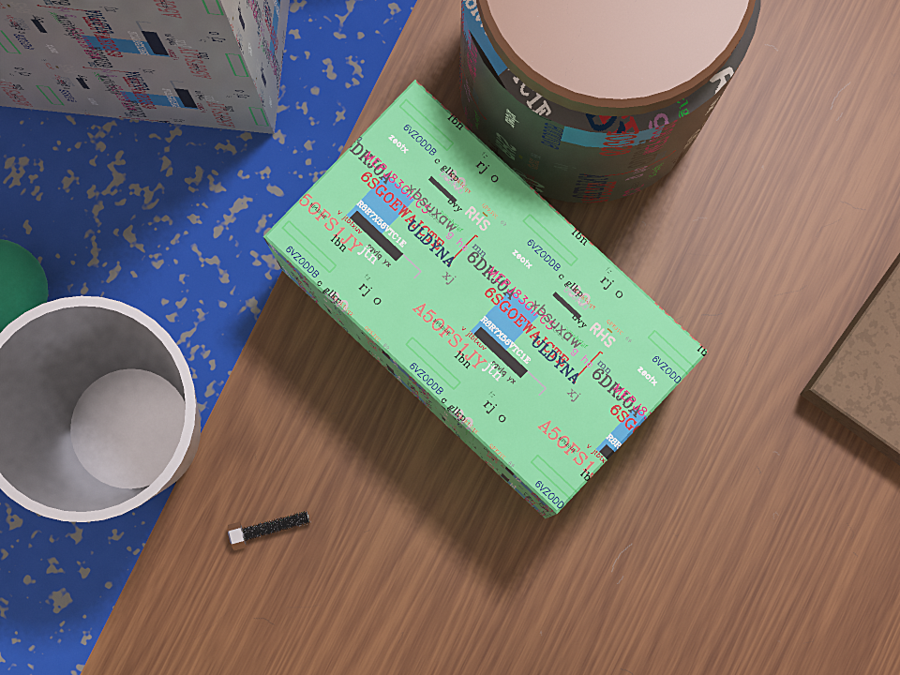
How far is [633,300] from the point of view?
24.37 inches

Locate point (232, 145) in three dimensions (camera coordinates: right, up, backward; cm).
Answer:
(-7.6, 6.7, -70.0)

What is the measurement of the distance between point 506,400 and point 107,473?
5.97 inches

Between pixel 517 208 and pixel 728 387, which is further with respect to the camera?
pixel 728 387

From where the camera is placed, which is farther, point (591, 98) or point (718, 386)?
point (718, 386)

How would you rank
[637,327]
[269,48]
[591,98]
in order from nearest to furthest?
[591,98]
[637,327]
[269,48]

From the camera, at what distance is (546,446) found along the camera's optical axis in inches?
24.18

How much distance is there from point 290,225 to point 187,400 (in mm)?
66

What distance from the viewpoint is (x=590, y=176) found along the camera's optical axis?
25.37 inches

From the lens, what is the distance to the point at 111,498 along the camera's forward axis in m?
0.64

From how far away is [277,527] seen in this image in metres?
0.68

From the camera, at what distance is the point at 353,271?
0.62 m

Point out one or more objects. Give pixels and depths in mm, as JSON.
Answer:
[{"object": "box", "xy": [482, 300], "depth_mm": 619}]

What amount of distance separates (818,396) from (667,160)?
94 millimetres

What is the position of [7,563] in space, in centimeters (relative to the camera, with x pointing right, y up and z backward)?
(-15.0, -7.7, -68.4)

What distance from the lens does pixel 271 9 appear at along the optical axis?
0.65 meters

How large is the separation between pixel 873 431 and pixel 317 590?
0.19 meters

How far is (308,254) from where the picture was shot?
2.036 feet
